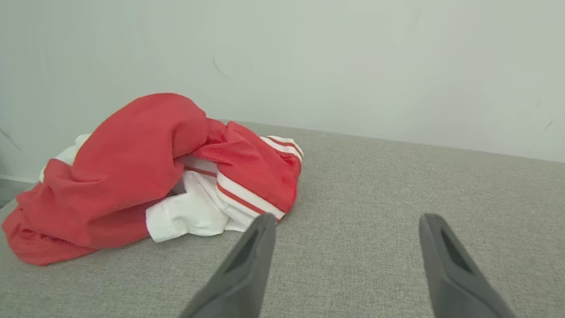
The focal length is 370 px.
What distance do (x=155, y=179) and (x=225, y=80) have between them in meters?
0.389

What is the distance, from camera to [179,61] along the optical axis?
2.052 feet

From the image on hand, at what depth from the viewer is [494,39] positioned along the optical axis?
509mm

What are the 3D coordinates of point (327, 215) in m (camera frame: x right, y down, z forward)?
(0.037, 0.046, 0.295)

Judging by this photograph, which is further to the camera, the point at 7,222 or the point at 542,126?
the point at 542,126

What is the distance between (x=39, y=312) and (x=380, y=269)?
0.215 metres

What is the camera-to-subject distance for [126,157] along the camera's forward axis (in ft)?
0.874

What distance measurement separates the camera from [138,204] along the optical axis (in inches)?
10.15

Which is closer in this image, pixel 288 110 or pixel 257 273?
pixel 257 273

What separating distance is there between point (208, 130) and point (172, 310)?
14.1 cm

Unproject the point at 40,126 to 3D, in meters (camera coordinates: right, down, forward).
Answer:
(-0.439, -0.058, 0.737)

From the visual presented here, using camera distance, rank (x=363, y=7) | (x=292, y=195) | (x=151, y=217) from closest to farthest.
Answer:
(x=151, y=217) → (x=292, y=195) → (x=363, y=7)

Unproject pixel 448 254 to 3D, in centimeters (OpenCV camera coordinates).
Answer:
(3.9, 2.3, 8.1)

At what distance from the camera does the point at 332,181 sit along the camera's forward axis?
34.1 cm

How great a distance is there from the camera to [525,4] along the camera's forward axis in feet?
1.574

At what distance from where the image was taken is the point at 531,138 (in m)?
0.559

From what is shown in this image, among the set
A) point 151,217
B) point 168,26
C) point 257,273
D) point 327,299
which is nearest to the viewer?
point 257,273

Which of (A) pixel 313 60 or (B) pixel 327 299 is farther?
(A) pixel 313 60

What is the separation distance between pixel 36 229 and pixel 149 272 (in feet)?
0.266

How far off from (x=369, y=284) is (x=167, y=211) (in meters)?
0.146

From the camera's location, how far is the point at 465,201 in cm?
31.3

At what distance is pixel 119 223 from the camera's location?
0.259 meters

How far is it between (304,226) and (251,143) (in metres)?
0.080
